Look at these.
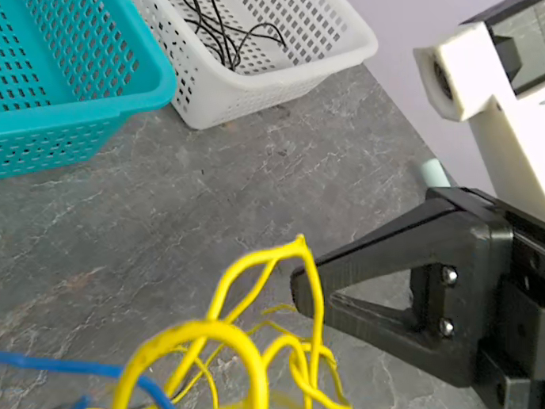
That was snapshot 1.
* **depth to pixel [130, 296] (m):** 0.404
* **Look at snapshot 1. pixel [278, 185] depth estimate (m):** 0.552
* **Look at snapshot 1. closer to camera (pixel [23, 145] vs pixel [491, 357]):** pixel [491, 357]
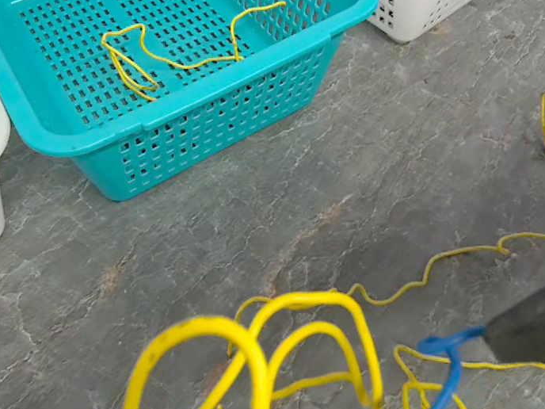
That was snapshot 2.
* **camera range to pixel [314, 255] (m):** 0.384
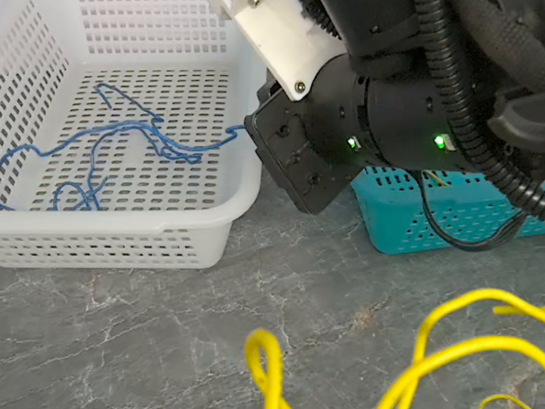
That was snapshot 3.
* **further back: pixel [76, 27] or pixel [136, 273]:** pixel [76, 27]
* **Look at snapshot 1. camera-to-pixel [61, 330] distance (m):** 0.366
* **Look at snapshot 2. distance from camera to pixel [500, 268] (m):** 0.379
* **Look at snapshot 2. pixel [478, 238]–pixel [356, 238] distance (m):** 0.087
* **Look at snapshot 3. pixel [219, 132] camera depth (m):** 0.542
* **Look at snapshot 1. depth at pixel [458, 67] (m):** 0.200
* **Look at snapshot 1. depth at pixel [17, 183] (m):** 0.407
